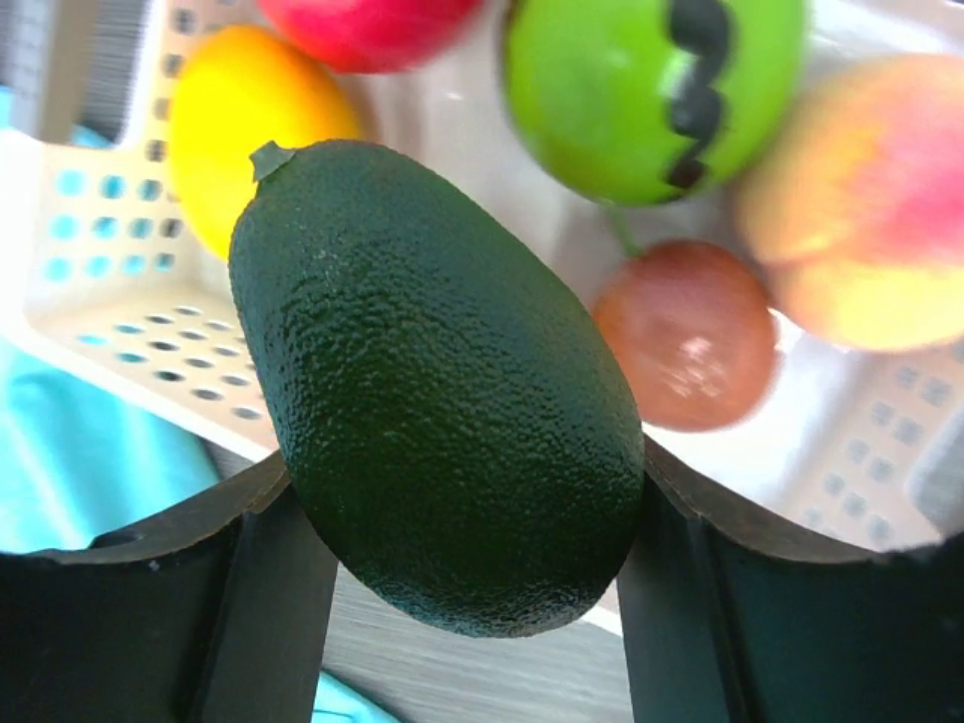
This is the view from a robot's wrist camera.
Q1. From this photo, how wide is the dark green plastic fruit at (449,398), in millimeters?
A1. Best guess: 54 mm.

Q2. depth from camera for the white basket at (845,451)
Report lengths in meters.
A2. Approximately 0.204 m.

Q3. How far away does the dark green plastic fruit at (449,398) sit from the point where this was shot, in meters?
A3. About 0.083 m.

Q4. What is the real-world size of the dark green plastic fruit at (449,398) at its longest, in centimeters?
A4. It comes to about 8.4 cm.

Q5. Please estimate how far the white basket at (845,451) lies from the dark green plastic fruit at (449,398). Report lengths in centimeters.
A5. Approximately 18.1 cm.

